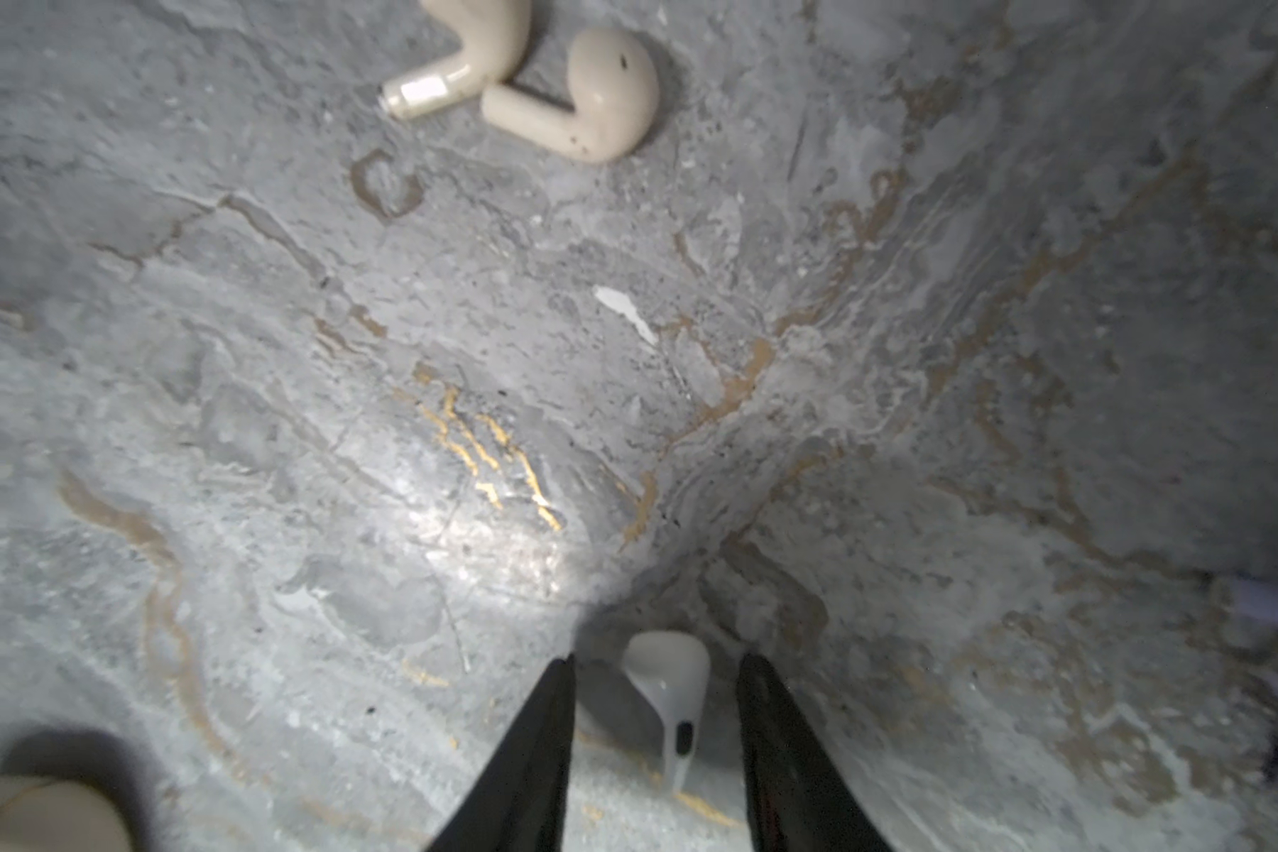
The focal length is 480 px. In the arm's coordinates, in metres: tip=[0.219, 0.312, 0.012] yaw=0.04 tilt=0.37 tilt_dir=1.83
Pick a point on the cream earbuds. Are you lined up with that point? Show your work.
Cream earbuds: pixel (584, 96)
Going straight down, the gripper lands at: (651, 685)
Gap right in the picture ≈ -0.009 m
Gap up in the picture ≈ 0.099 m
Picture right, in the arm's axes = (cos(yaw), sin(yaw)) = (cos(0.04), sin(0.04)) = (0.999, 0.040)
Picture up, in the arm's axes = (-sin(yaw), cos(yaw)) = (-0.040, 0.999)
Move = gap right × picture right + gap up × picture up = -0.009 × (0.999, 0.040) + 0.099 × (-0.040, 0.999) = (-0.013, 0.099) m
Goal = tip + move = (0.219, 0.312) + (-0.013, 0.099) = (0.206, 0.411) m
Distance to move = √((-0.013)² + 0.099²) = 0.100 m
Lined up (within 0.02 m)? 0.100 ≥ 0.02, so no
